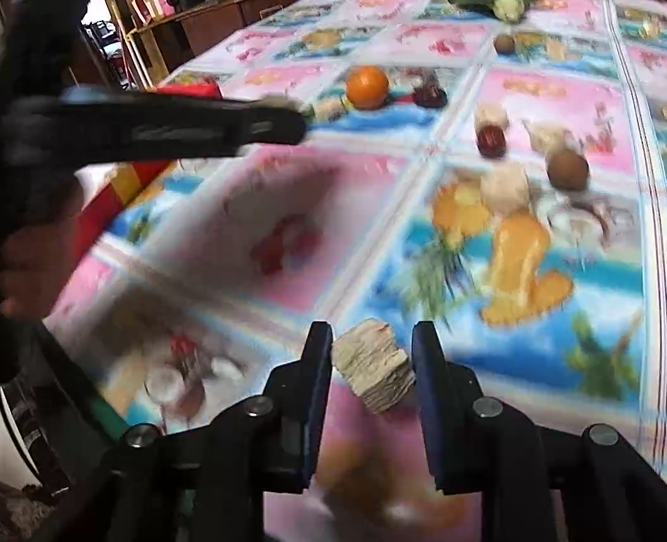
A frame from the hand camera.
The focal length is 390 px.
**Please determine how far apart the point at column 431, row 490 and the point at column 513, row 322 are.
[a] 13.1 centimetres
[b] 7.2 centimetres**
b

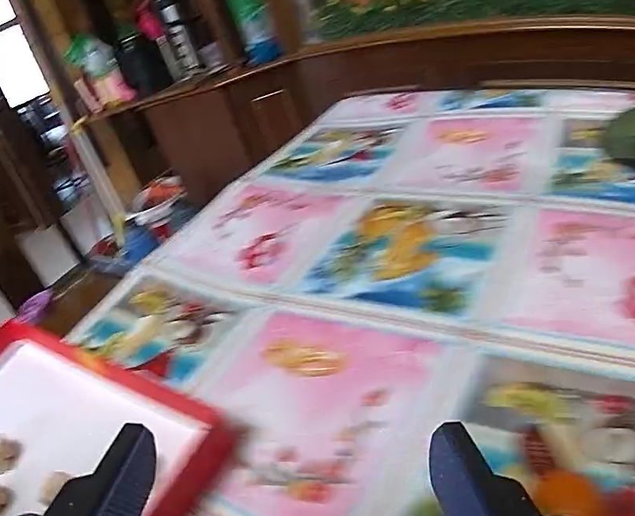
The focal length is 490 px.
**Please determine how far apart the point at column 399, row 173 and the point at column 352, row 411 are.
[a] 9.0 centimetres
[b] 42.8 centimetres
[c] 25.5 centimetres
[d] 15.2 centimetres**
c

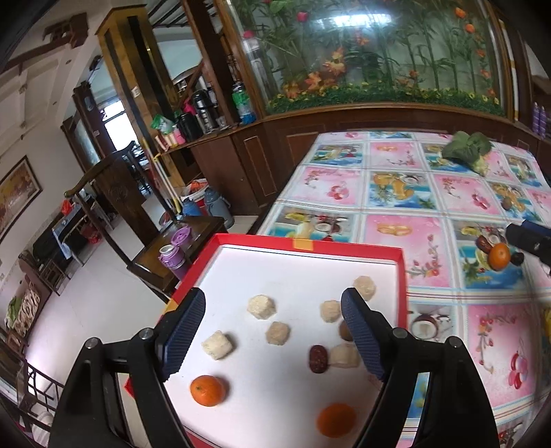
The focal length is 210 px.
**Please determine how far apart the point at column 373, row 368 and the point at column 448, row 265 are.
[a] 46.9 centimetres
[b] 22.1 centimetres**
b

